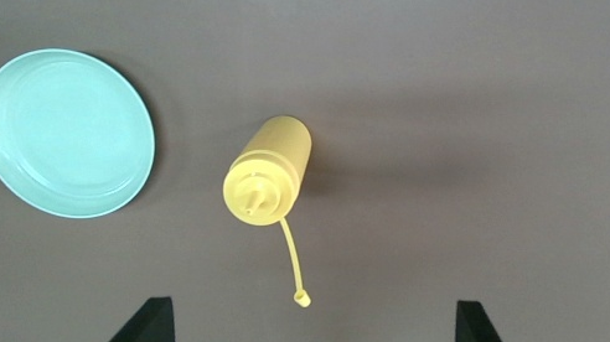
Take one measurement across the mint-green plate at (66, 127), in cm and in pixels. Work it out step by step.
Actual size ≈ 19.9 cm
Opposite edges: (66, 50), (66, 216)
Size in pixels = 216 − 50 = 166 px
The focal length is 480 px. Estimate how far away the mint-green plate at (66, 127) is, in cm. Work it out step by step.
Depth = focal length × actual size / size in pixels = 480 × 19.9 / 166 = 57.5 cm
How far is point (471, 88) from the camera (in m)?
0.551
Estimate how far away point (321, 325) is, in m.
0.636
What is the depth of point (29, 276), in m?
0.618
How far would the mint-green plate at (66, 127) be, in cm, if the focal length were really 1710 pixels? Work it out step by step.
Depth = focal length × actual size / size in pixels = 1710 × 19.9 / 166 = 205.0 cm
